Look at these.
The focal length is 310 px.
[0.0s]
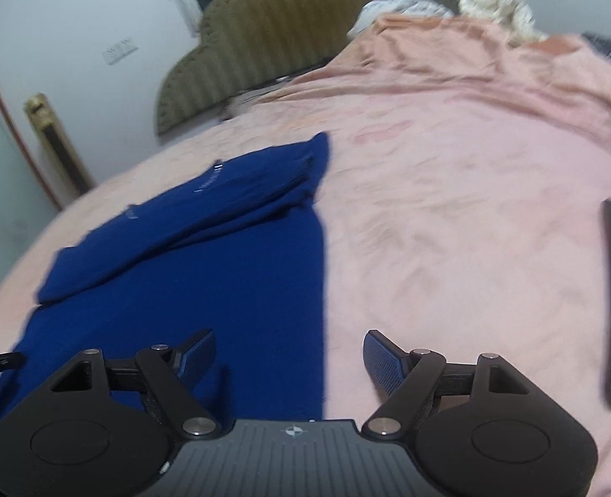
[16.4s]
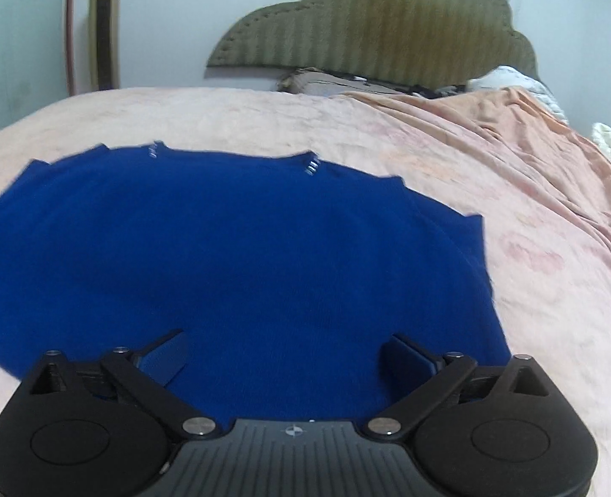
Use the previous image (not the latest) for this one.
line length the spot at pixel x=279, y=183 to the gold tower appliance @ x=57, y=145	142.7 cm
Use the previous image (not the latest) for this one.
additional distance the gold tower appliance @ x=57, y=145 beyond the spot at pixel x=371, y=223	84.5 cm
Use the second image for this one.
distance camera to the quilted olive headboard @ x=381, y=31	117.6 cm
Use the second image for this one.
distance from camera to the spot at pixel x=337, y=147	37.2 cm
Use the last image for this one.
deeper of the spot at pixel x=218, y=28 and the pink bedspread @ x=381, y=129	the spot at pixel x=218, y=28
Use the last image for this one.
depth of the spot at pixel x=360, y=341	14.2 cm
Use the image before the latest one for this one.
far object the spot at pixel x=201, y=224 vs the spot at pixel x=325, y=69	the spot at pixel x=325, y=69
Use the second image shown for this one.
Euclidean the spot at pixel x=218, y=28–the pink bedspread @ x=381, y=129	113.7 cm
